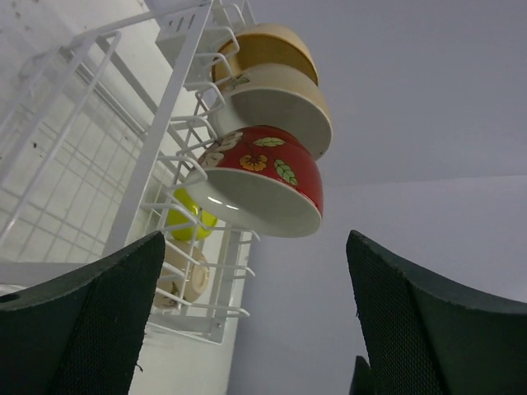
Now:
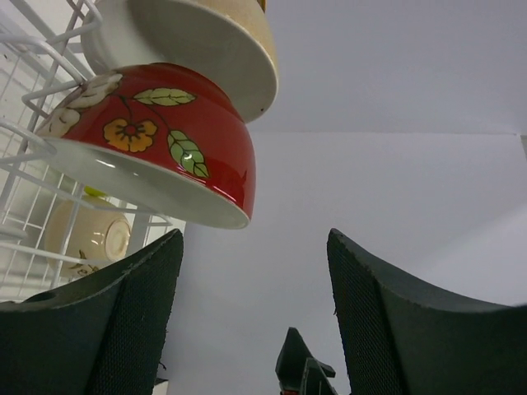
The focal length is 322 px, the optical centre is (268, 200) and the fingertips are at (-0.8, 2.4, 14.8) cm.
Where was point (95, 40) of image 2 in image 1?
[215, 119]
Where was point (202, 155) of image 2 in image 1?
[293, 173]
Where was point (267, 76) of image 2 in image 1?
[324, 129]
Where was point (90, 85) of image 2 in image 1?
[224, 140]
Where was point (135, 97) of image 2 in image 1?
[253, 143]
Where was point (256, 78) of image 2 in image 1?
[316, 131]
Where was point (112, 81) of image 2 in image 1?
[237, 135]
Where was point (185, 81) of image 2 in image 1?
[278, 134]
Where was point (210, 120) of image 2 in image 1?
[295, 154]
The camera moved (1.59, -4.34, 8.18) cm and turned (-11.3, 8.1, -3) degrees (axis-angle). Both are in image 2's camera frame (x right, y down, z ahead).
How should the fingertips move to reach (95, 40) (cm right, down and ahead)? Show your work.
Match in image 1: (215, 119)
Lens distortion: small
Corrected for the turn = (215, 119) rotated by (11.3, -8.1, 3) degrees = (167, 38)
Parallax in x = 167 - 95 = 72 px
Pixels from centre = 167 - 268 = -101 px
Depth = (focal length * move right - pixels from centre * move ahead) / parallax = (322 * 1.59 - (-101) * 8.18) / 72 = (511.98 - (-826.18)) / 72 = 1338.16 / 72 = 18.6 cm
Right of the camera = (x - centre x) * depth / focal length = (95 - 268) * 18.6 / 322 = -10.0 cm
Down from the camera = (y - centre y) * depth / focal length = (40 - 200) * 18.6 / 322 = -9.2 cm
Offset = (right, down, depth) - fingertips = (-10.0, -9.2, 18.6) - (-0.8, 2.4, 14.8) = (-9.2, -11.6, 3.8) cm
Between the fingers? no
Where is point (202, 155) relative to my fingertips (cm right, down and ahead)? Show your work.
Match in image 1: (293, 173)
Lens distortion: small
Corrected for the turn = (293, 173) rotated by (11.3, -8.1, 3) degrees = (250, 107)
Parallax in x = 250 - 202 = 48 px
Pixels from centre = 250 - 268 = -18 px
Depth = (focal length * move right - pixels from centre * move ahead) / parallax = (322 * 1.59 - (-18) * 8.18) / 48 = (511.98 - (-147.24)) / 48 = 659.22 / 48 = 13.7 cm
Right of the camera = (x - centre x) * depth / focal length = (202 - 268) * 13.7 / 322 = -2.8 cm
Down from the camera = (y - centre y) * depth / focal length = (155 - 200) * 13.7 / 322 = -1.9 cm
Offset = (right, down, depth) - fingertips = (-2.8, -1.9, 13.7) - (-0.8, 2.4, 14.8) = (-2.0, -4.3, -1.1) cm
Between the fingers? no
